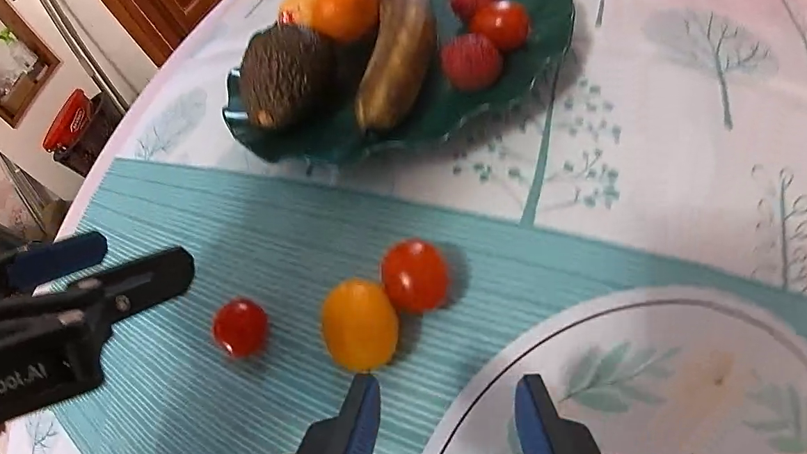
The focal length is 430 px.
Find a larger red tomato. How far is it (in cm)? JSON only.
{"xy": [415, 275], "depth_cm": 16.7}
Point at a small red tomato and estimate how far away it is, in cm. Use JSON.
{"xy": [240, 329], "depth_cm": 17.9}
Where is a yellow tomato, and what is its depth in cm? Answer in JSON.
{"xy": [360, 326], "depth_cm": 15.9}
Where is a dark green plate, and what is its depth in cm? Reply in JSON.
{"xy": [544, 25], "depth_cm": 21.9}
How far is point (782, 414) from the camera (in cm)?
12.9
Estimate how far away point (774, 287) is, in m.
0.15
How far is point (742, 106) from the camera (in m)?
0.19
